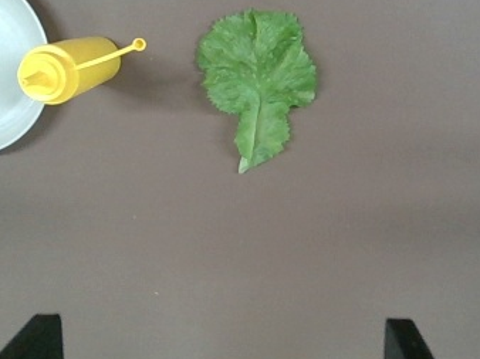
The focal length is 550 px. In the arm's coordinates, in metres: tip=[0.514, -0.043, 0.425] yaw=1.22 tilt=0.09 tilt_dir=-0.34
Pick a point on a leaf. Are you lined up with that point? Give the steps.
Leaf: at (256, 64)
Going straight down, the gripper lands at: (249, 108)
Gap right in the picture: about 0.008 m
Gap up in the picture: about 0.045 m
Picture right, in the arm's axes = (cos(yaw), sin(yaw)) = (cos(1.22), sin(1.22)) = (0.344, 0.939)
Picture up, in the arm's axes = (-sin(yaw), cos(yaw)) = (-0.939, 0.344)
Move = gap right * picture right + gap up * picture up = 0.008 * (0.344, 0.939) + 0.045 * (-0.939, 0.344) = (-0.040, 0.023) m
Target = tip + move = (0.514, -0.043) + (-0.040, 0.023) = (0.474, -0.020) m
Length of the move = sqrt((-0.040)^2 + 0.023^2) = 0.046 m
Lined up (within 0.02 m)? 0.046 >= 0.02, so no
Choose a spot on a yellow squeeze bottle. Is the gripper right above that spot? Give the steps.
Yellow squeeze bottle: at (57, 71)
Going straight down, the gripper lands at: (249, 108)
Gap right in the picture: about -0.143 m
Gap up in the picture: about 0.054 m
Picture right, in the arm's axes = (cos(yaw), sin(yaw)) = (cos(1.22), sin(1.22)) = (0.344, 0.939)
Picture up, in the arm's axes = (-sin(yaw), cos(yaw)) = (-0.939, 0.344)
Move = gap right * picture right + gap up * picture up = -0.143 * (0.344, 0.939) + 0.054 * (-0.939, 0.344) = (-0.100, -0.116) m
Target = tip + move = (0.514, -0.043) + (-0.100, -0.116) = (0.414, -0.159) m
Length of the move = sqrt((-0.100)^2 + (-0.116)^2) = 0.153 m
Lined up (within 0.02 m)? 0.153 >= 0.02, so no
